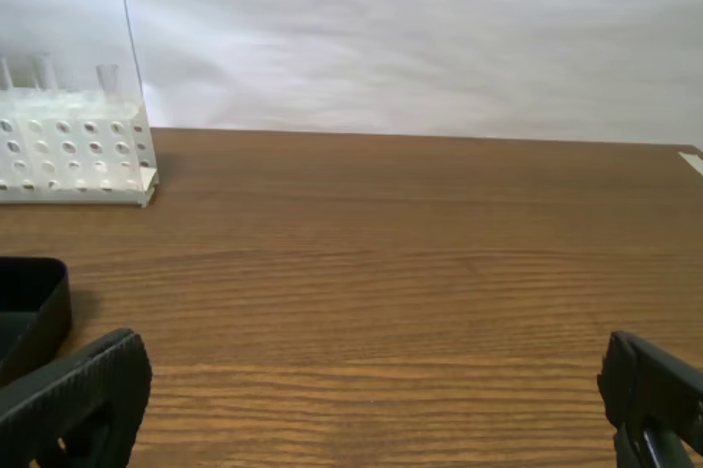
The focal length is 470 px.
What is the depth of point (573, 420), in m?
0.284
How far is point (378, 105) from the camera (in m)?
0.616
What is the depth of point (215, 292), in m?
0.354
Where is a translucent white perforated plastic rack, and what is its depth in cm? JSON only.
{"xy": [17, 145], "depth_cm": 40.4}
